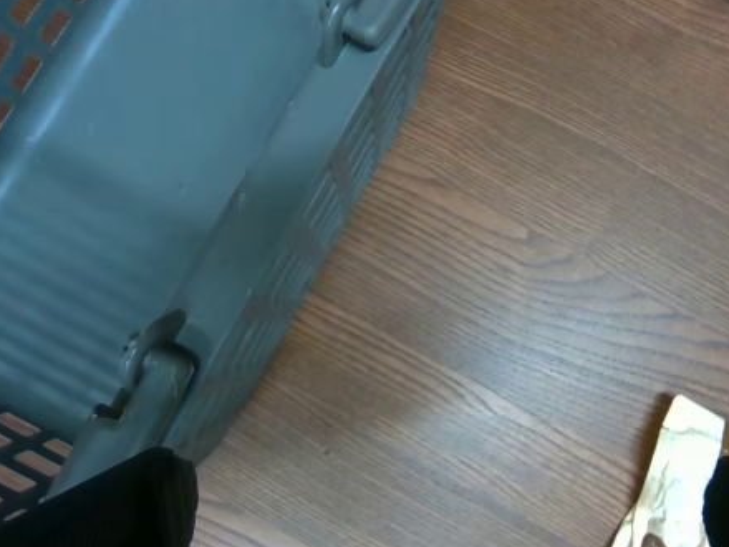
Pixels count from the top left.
sensor-to-grey perforated plastic basket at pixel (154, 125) distance - 39.3 cm
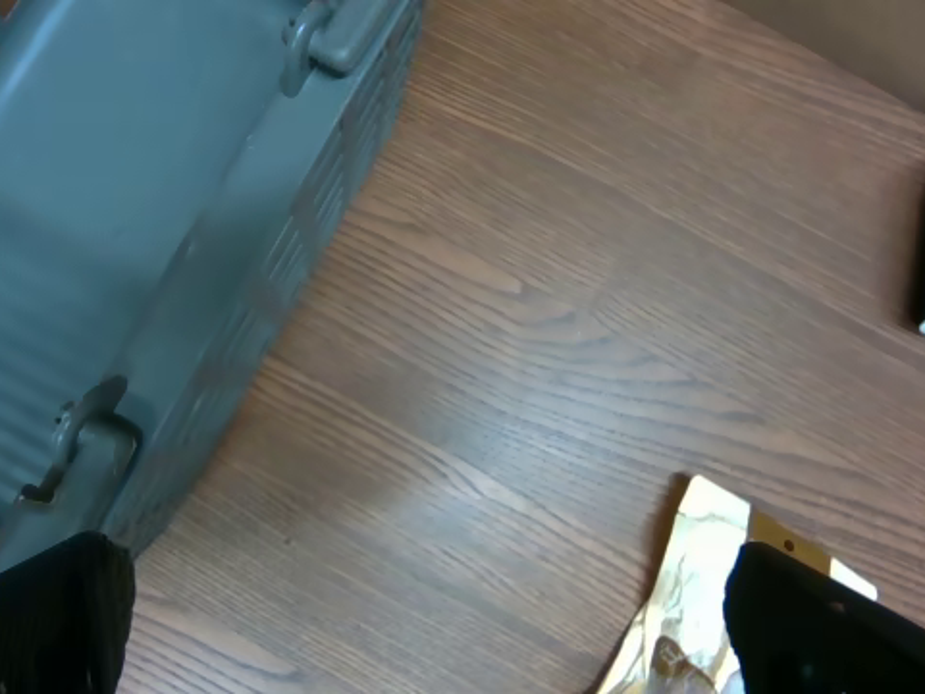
sensor-to-grey perforated plastic basket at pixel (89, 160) distance - 39.4 cm
